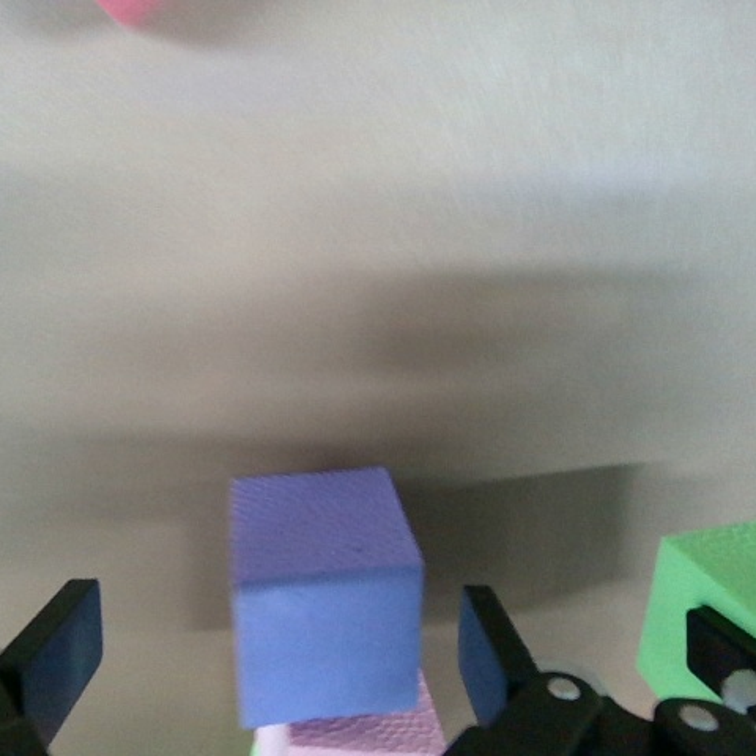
If you stood facing the lens, would the blue-purple block near [326, 566] be on your right compared to the green block near [750, 570]?

Yes.

If the green block near [750, 570] started tipping sideways toward the blue-purple block near [326, 566], which side of the green block near [750, 570], left or right as the camera sees it, would need a brace?

Left.

